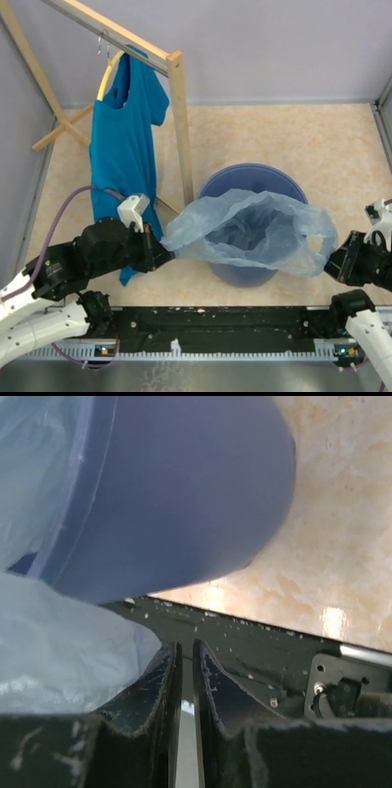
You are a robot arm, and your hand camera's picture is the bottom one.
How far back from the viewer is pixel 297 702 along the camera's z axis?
0.355 metres

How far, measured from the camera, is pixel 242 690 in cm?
8.8

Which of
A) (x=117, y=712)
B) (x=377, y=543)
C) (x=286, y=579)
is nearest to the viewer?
(x=117, y=712)

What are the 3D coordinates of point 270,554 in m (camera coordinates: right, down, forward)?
(0.078, -0.039, 0.367)

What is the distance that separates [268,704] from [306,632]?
0.087 meters

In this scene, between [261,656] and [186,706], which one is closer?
[186,706]

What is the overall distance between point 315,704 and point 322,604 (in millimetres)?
98

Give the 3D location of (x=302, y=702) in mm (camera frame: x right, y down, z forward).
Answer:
(107, 110, 353)

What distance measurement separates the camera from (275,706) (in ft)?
1.200

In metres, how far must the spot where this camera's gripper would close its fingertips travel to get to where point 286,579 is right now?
0.234

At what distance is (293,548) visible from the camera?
353 mm

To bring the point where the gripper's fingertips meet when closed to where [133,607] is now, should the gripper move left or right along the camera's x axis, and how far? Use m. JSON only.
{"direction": "left", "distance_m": 0.081}

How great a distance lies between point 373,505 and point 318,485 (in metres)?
0.052

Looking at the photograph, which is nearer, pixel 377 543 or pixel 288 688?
pixel 377 543

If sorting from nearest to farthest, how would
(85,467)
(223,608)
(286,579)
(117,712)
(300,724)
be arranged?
(300,724) → (117,712) → (85,467) → (286,579) → (223,608)

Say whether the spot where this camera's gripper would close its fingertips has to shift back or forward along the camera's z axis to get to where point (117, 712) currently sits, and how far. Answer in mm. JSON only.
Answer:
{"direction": "back", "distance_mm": 74}

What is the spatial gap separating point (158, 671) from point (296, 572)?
0.278 m

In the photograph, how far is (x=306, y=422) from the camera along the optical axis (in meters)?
0.337

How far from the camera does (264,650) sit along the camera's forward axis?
376 millimetres

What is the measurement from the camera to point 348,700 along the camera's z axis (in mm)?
323

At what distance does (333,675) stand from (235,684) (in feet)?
0.896

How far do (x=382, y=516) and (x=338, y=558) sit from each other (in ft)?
0.169

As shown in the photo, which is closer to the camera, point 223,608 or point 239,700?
point 239,700

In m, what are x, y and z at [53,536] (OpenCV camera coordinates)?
(-0.053, -0.020, 0.131)

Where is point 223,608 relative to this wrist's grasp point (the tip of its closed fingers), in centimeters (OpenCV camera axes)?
(3.5, -0.2, 25.4)

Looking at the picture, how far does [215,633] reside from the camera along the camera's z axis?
40.9cm

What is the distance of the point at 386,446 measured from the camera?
30.1 cm
